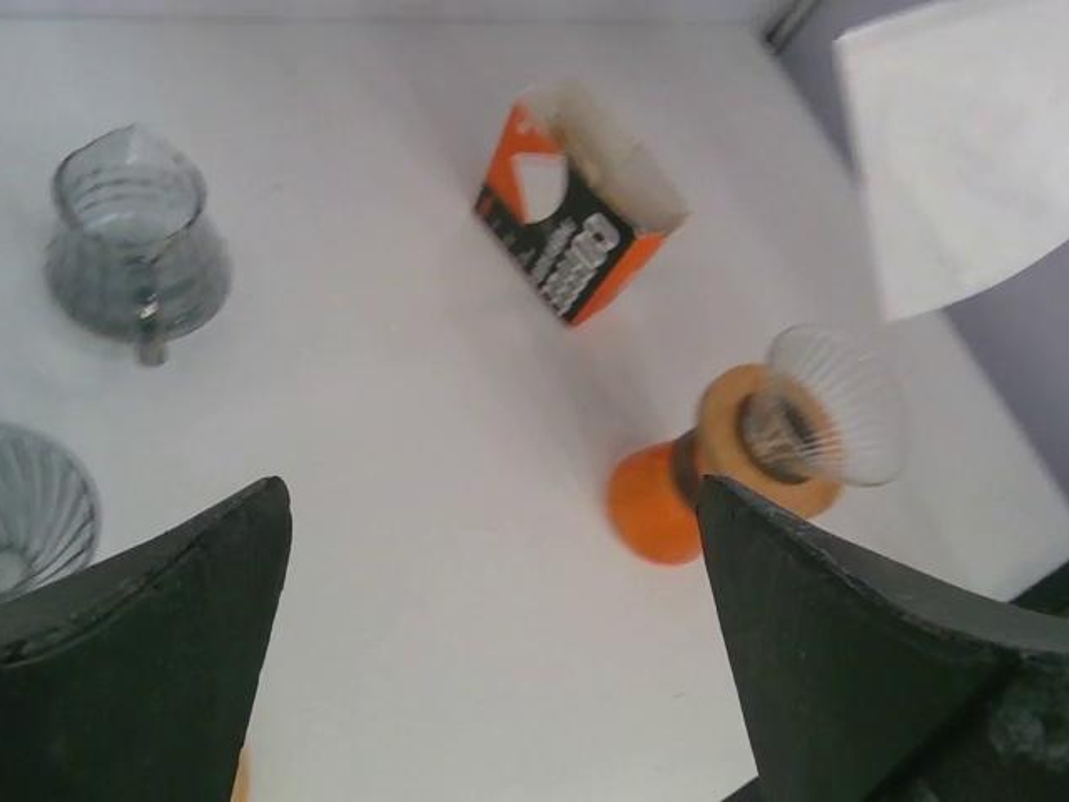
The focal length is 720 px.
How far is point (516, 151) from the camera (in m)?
0.522
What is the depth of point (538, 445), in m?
0.534
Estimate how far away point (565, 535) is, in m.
0.511
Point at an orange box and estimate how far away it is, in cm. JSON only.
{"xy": [578, 208], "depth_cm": 50.3}
